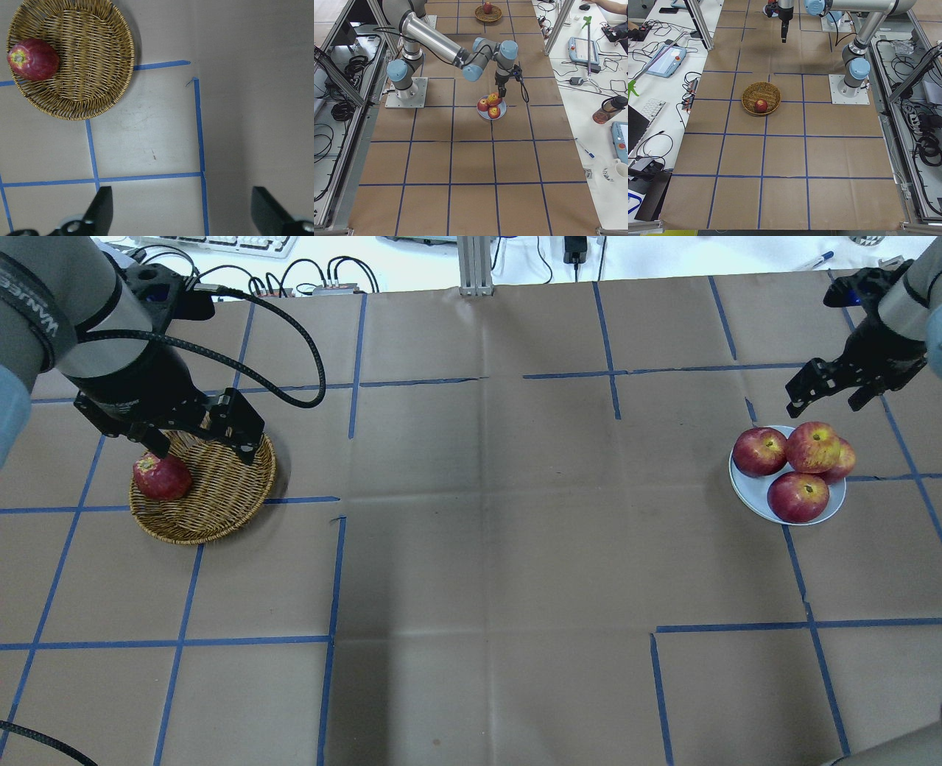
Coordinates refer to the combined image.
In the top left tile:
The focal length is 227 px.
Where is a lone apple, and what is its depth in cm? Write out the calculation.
Pixel: (31, 59)
Endpoints: (19, 75), (49, 44)
Apparent size = √((49 - 19)² + (75 - 44)²) = 43 px
Physical size ≈ 7.9 cm
Distance = focal length × physical size / apparent size = 227 × 7.9 / 43 = 41.7 cm
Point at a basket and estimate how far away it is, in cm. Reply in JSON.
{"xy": [93, 64], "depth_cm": 45.9}
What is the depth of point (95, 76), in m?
0.463
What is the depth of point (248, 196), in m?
0.488
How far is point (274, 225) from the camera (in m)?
0.116
